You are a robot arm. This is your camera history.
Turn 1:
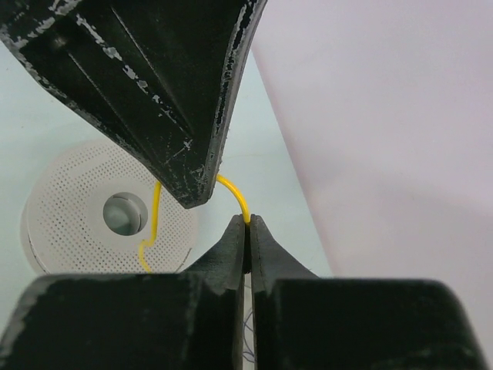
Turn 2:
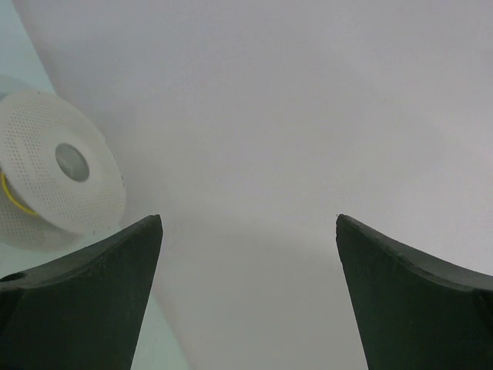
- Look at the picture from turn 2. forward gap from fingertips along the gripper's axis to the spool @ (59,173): 156 millimetres.
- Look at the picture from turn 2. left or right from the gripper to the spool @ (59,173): Left.
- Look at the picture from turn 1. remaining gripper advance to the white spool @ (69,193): 122 millimetres.
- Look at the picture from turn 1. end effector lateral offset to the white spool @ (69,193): 198 millimetres left.
